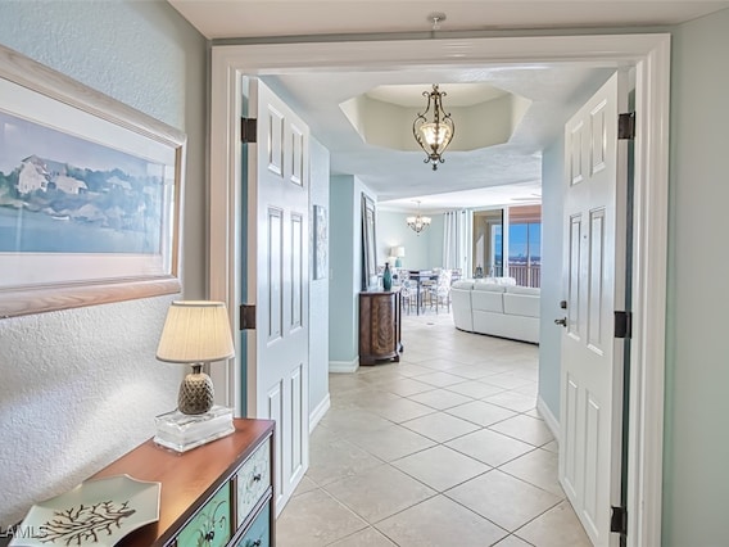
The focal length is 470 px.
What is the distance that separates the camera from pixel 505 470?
2918 millimetres

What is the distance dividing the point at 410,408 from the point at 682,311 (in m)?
2.67

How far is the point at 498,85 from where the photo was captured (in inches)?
99.7

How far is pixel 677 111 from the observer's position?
5.80ft

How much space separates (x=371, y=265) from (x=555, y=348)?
3162 mm

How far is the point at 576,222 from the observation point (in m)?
2.42

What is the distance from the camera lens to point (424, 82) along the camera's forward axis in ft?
8.40

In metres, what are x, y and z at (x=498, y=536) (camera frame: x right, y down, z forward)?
(0.64, 1.26, 2.24)

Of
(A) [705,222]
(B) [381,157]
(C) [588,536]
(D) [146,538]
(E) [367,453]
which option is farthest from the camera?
(B) [381,157]

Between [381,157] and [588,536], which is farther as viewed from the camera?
[381,157]

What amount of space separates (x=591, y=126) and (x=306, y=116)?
1714 mm

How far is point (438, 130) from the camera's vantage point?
313 centimetres

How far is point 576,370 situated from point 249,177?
1.87 meters

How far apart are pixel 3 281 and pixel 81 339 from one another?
1.04ft

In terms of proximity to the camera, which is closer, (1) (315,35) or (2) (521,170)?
(1) (315,35)

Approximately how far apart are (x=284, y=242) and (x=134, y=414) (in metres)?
1.17

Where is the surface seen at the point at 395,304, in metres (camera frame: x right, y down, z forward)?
(0.40, 0.40, 5.94)

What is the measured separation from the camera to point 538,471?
114 inches

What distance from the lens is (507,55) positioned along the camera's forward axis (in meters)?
1.84

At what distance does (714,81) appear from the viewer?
5.71ft

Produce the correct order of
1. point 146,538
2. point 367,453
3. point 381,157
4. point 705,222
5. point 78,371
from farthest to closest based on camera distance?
1. point 381,157
2. point 367,453
3. point 705,222
4. point 78,371
5. point 146,538

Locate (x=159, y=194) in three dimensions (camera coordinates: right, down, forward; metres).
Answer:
(-0.68, -0.26, 1.57)

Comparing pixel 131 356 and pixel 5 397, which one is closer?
pixel 5 397
